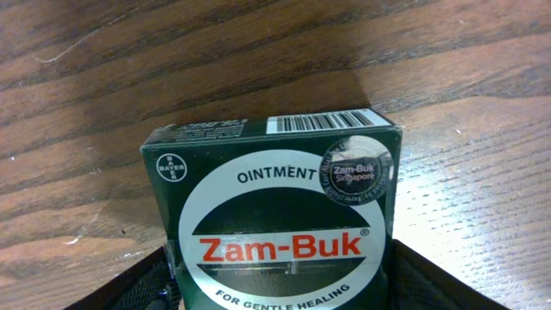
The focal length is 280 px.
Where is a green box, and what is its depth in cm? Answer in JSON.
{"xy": [274, 186], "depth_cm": 7.1}
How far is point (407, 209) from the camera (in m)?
0.101
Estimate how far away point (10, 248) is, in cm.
11.2
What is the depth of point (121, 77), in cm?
8.6
